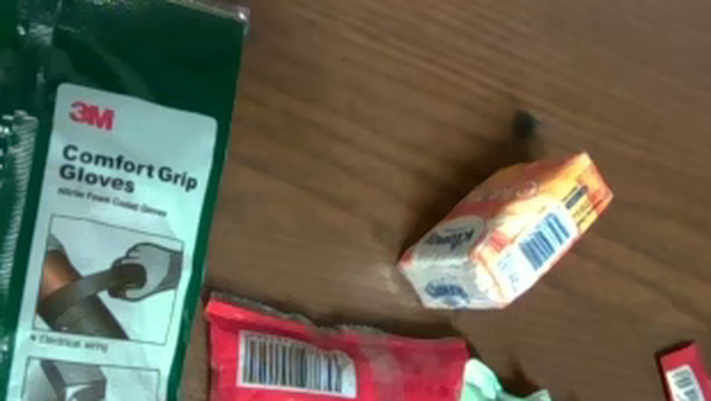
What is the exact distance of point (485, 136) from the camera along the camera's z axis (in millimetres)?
357

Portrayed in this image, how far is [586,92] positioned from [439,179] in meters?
0.10

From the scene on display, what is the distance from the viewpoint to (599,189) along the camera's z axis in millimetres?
315

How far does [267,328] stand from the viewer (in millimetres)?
278

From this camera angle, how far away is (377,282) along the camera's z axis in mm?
320

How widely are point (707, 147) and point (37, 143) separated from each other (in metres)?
0.35

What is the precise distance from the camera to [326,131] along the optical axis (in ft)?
1.03

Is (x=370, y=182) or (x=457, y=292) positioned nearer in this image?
(x=457, y=292)

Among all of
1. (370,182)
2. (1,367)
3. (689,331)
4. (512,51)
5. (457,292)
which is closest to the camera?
(1,367)

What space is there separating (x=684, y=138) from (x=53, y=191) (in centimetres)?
33.1

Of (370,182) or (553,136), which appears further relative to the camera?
(553,136)

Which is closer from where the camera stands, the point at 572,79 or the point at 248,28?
the point at 248,28

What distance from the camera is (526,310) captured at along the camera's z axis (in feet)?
1.18

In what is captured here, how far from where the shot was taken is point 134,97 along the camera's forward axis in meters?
0.26

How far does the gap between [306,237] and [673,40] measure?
246 mm

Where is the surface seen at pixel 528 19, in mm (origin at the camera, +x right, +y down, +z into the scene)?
(81, -87, 378)

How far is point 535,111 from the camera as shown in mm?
374

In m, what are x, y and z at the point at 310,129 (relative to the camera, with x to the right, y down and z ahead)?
(-0.020, -0.029, 0.311)

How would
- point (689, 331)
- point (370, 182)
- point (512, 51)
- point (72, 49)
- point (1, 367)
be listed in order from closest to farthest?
1. point (1, 367)
2. point (72, 49)
3. point (370, 182)
4. point (512, 51)
5. point (689, 331)

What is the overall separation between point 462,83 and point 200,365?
17.5cm

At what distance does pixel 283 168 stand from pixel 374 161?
0.04 m

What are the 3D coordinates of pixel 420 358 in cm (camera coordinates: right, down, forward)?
(2.5, 6.2, 30.0)

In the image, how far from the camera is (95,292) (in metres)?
0.24
